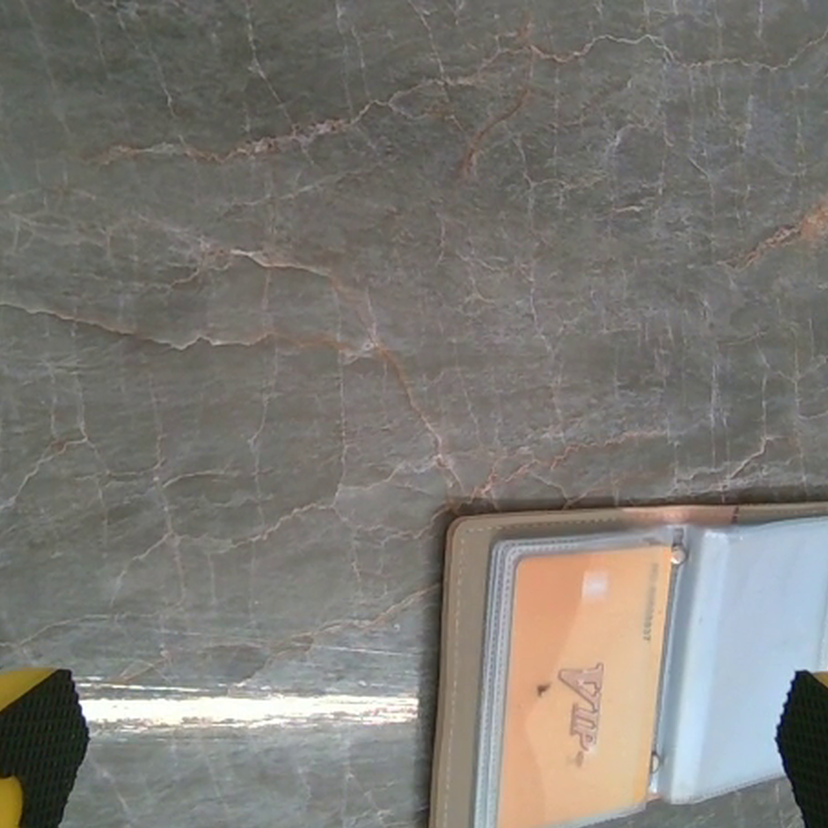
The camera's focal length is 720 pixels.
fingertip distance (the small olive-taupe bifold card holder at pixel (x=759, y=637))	18.1 cm
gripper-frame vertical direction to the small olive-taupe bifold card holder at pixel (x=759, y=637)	down
